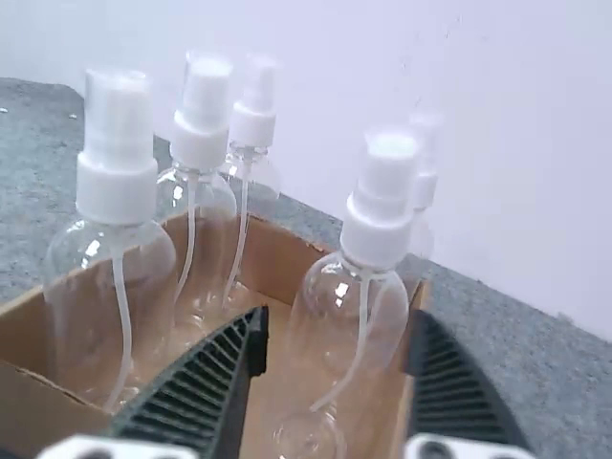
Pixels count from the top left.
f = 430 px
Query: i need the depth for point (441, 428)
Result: 3.3in
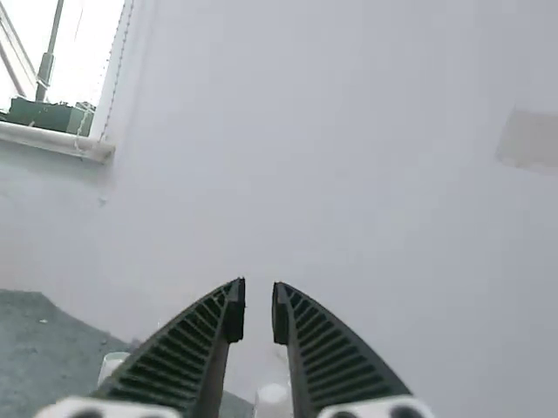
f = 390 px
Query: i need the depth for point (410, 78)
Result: 18.4in
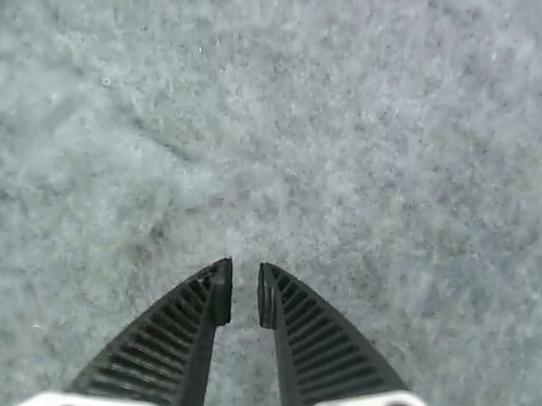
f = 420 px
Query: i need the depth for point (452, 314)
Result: 5.6in
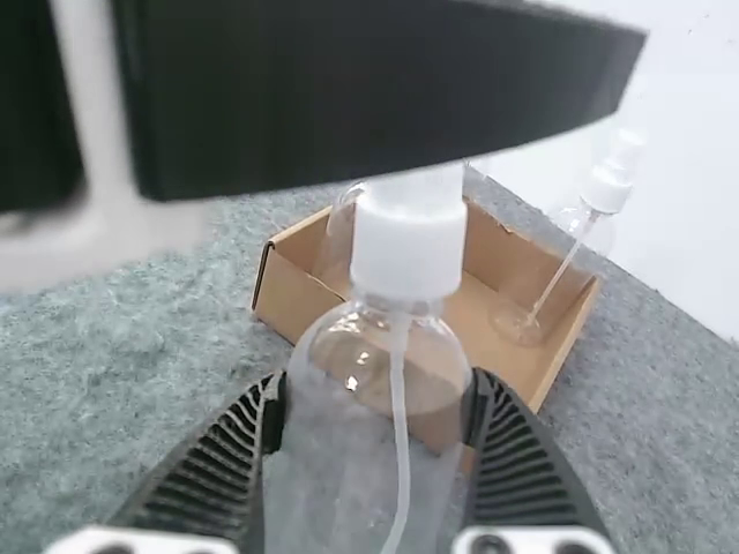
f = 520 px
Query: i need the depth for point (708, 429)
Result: 12.6in
